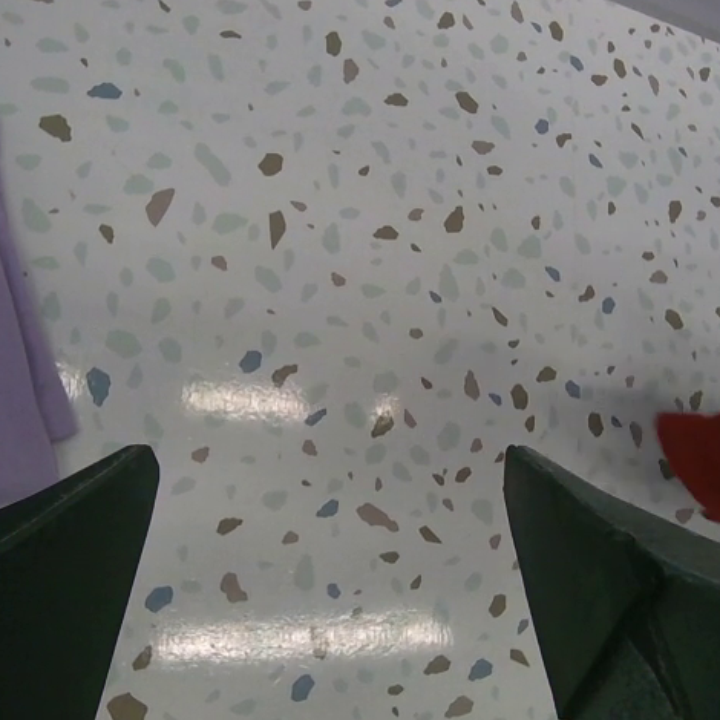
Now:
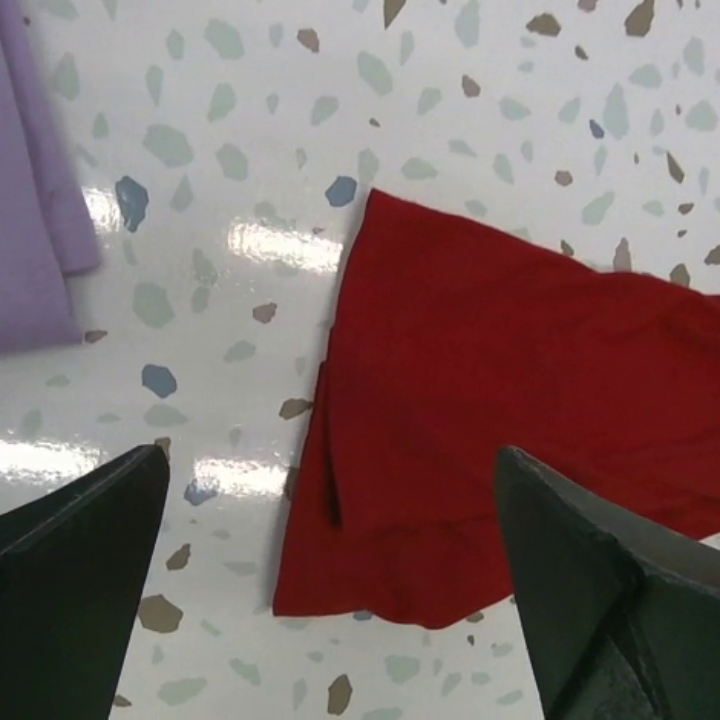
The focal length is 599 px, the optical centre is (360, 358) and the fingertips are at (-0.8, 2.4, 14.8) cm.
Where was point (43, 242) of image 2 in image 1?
[38, 420]
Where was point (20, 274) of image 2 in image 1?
[21, 444]
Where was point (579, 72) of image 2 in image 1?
[416, 260]
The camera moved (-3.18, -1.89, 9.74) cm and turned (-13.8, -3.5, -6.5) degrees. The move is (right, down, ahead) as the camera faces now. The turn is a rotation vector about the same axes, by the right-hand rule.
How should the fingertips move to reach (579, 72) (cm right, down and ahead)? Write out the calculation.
Same point in image 1: (416, 260)
Lens distortion: small
Without the rotation = (416, 260) rotated by (13.8, 3.5, 6.5) degrees = (479, 111)
Disparity in x = 479 − 579 = -100 px
Pixels from centre = 479 − 360 = 119 px
Depth = (focal length × move right − pixels from centre × move ahead) / disparity = (599 × (-3.18) − 119 × 9.74) / (-100) = (-1904.82 − 1159.06) / (-100) = -3063.88 / (-100) = 30.6 cm
Right of the camera ≈ 11.3 cm
Down from the camera ≈ -14.8 cm
From the fingertips = (right, down, depth) − fingertips = (11.3, -14.8, 30.6) − (-0.8, 2.4, 14.8) = (12.1, -17.2, 15.8) cm
Would closing now pinch that exact spot? no
